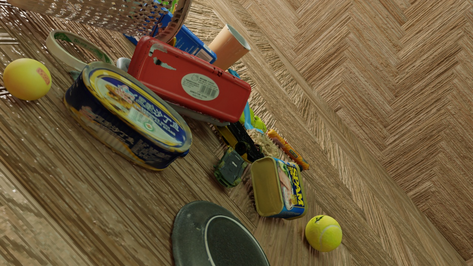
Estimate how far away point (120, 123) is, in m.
0.373
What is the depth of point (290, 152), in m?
0.875
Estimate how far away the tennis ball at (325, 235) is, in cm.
61.9
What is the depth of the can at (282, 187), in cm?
58.1
